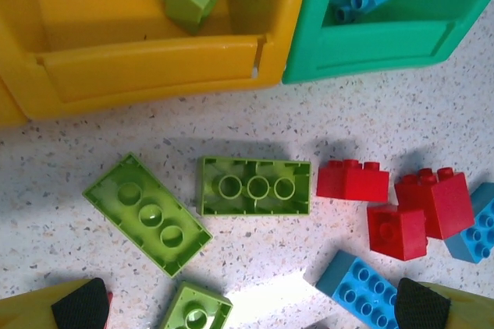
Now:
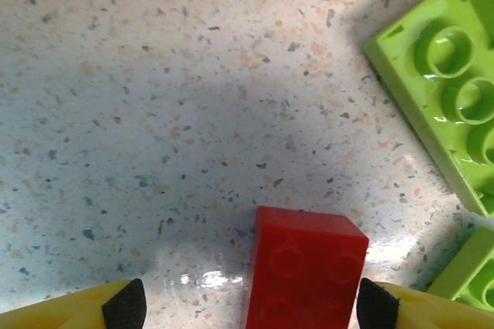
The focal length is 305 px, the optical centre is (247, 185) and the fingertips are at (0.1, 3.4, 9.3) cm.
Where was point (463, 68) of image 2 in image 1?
[139, 201]
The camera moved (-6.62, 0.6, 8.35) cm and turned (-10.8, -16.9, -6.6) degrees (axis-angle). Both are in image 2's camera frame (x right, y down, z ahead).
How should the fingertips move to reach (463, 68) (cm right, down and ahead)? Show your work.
Same point in image 1: (139, 201)
Lens distortion: small
Without the rotation = (139, 201) rotated by (10.8, 16.9, 6.6) degrees = (235, 137)
Disparity in x = 235 − 463 = -228 px
Pixels from centre = 235 − 247 = -12 px
Depth = (focal length × move right − pixels from centre × move ahead) / disparity = (305 × (-6.62) − (-12) × 8.35) / (-228) = (-2019.1 − (-100.2)) / (-228) = -1918.9 / (-228) = 8.4 cm
Right of the camera = (x − centre x) × depth / focal length = (463 − 247) × 8.4 / 305 = 5.9 cm
Down from the camera = (y − centre y) × depth / focal length = (68 − 185) × 8.4 / 305 = -3.2 cm
From the fingertips = (right, down, depth) − fingertips = (5.9, -3.2, 8.4) − (0.1, 3.4, 9.3) = (5.8, -6.6, -0.9) cm
Would closing now pinch that exact spot? no
